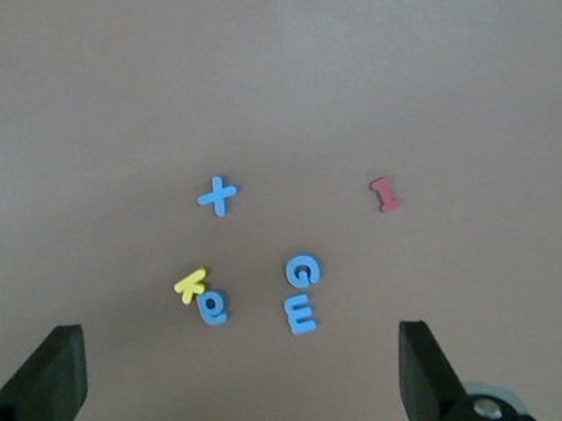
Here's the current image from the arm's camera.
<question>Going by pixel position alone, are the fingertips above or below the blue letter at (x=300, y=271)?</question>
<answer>Below.</answer>
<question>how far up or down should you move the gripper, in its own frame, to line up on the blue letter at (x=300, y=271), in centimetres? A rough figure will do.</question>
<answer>11 centimetres down.</answer>
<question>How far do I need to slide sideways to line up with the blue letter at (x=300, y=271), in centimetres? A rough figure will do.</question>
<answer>4 centimetres to the right.</answer>
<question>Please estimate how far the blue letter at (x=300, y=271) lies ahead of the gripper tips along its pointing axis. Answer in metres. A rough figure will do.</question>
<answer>~0.34 metres.</answer>
